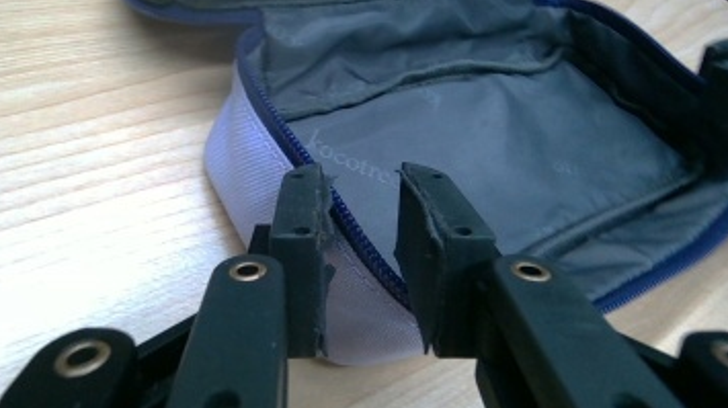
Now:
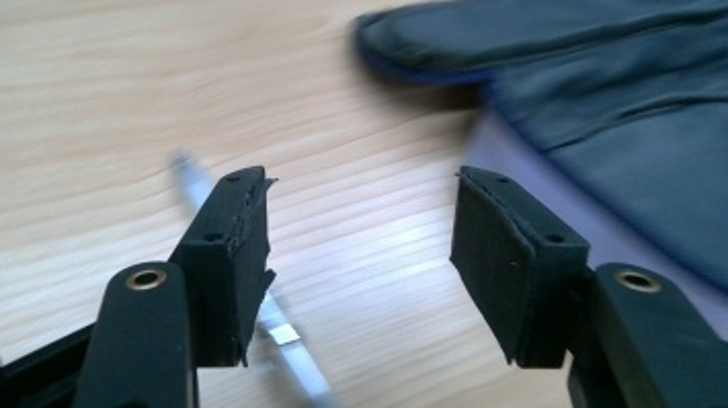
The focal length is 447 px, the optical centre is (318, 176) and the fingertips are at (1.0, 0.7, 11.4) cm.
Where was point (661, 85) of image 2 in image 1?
[454, 51]
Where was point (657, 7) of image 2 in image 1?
out of view
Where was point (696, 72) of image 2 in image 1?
[492, 41]
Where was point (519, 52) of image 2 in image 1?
out of view
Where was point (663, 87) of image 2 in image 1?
[456, 53]
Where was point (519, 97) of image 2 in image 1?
[287, 48]
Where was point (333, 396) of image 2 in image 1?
out of view
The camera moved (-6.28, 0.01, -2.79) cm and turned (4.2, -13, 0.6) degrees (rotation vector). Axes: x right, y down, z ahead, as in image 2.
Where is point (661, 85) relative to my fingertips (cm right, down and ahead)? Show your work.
In image 1: (454, 51)
Lens distortion: small
Corrected for the turn = (454, 51) rotated by (-4.2, 13, -0.6) degrees = (570, 73)
Parallax in x = 570 - 661 = -91 px
Pixels from centre = 570 - 318 = 252 px
Depth = (focal length × move right - pixels from centre × move ahead) / parallax = (447 × (-6.28) - 252 × (-2.79)) / (-91) = (-2807.16 - (-703.08)) / (-91) = -2104.08 / (-91) = 23.1 cm
Right of the camera ≈ 17.9 cm
Down from the camera ≈ -4.8 cm
Offset = (right, down, depth) - fingertips = (17.9, -4.8, 23.1) - (1.0, 0.7, 11.4) = (16.9, -5.5, 11.7) cm
Between the fingers? no
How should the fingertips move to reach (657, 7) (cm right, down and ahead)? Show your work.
In image 1: out of view, so can't triangulate
Depth ≈ 23.3 cm
Right of the camera ≈ 17.9 cm
Down from the camera ≈ -9.0 cm
Offset = (right, down, depth) - fingertips = (17.9, -9.0, 23.3) - (1.0, 0.7, 11.4) = (16.9, -9.7, 11.9) cm
Between the fingers? no
